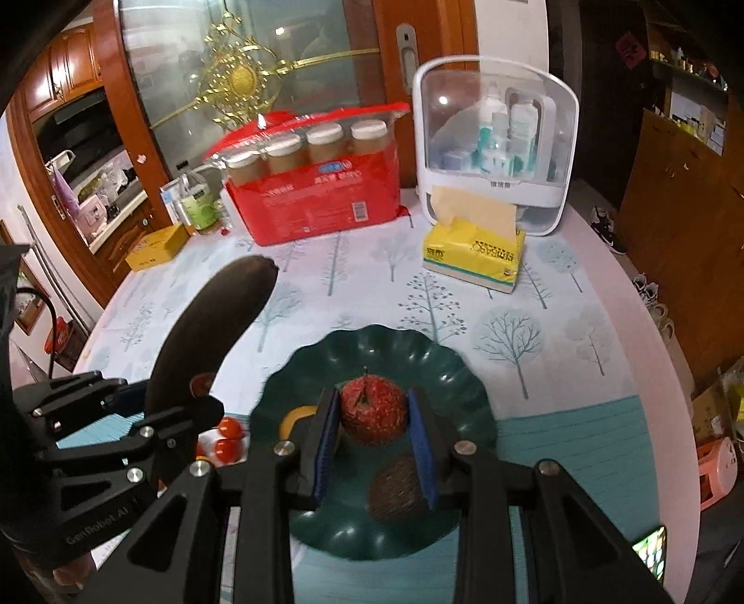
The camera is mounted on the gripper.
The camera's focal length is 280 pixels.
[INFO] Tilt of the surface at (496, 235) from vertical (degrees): 71
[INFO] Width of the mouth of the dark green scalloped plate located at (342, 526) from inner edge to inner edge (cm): 22.0
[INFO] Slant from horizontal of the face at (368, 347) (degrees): 31
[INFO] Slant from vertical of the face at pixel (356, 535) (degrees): 64
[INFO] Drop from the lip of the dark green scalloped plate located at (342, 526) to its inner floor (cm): 2.0
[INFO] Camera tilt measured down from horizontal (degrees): 47
